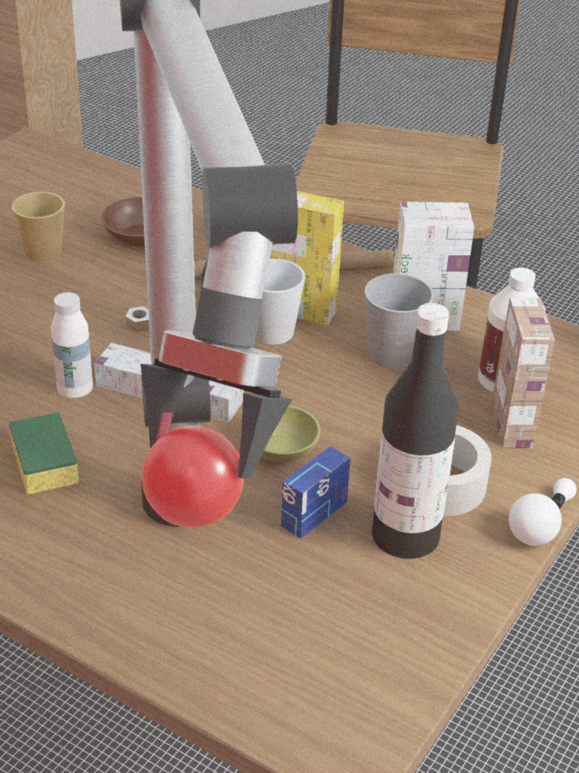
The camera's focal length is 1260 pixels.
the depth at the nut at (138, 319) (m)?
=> 1.68
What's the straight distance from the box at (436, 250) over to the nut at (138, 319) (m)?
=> 0.40
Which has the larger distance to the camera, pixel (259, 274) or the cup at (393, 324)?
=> cup at (393, 324)
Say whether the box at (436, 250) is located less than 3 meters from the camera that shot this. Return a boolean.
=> True
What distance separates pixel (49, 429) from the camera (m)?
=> 1.47
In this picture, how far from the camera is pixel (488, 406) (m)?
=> 1.59
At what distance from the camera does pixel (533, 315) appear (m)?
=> 1.46
